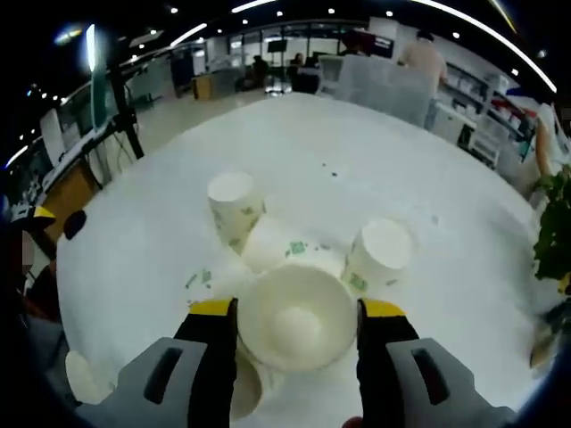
Identify the one closer to the camera: the point at [332, 314] or the point at [428, 104]. Answer: the point at [332, 314]
Range to the point at [329, 289]? Answer: roughly 10.2 cm
What's the range from the camera to the point at [179, 301]? Answer: roughly 17.1 cm
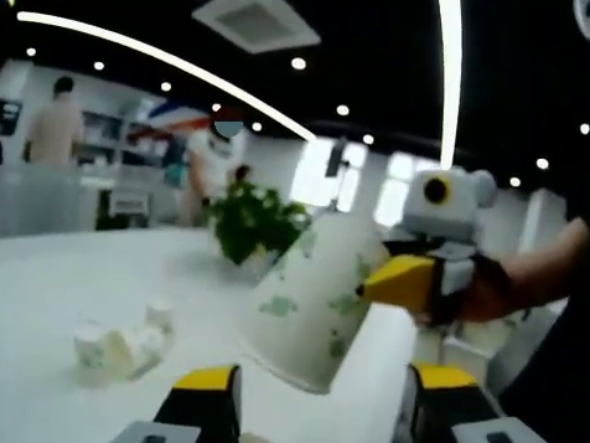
Identify the one closer to the camera: the point at [542, 235] or the point at [125, 281]. Answer: the point at [125, 281]
Range to the point at [424, 175]? Answer: roughly 21.8 cm
What's the range from the camera to the point at [161, 216]? Answer: roughly 248.3 cm
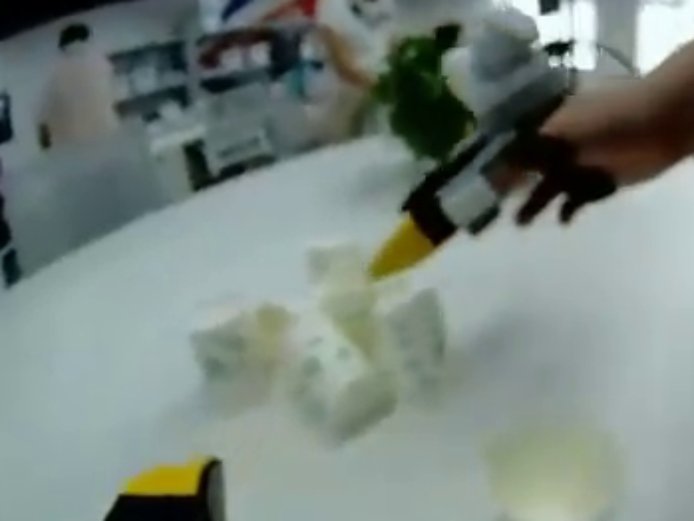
Identify the one closer to the camera: the point at [259, 203] or the point at [623, 30]. Answer: the point at [259, 203]
Range to the point at [333, 358]? Answer: roughly 30.9 cm
What's the range from the camera to the point at [545, 225]? Answer: roughly 59.0 cm
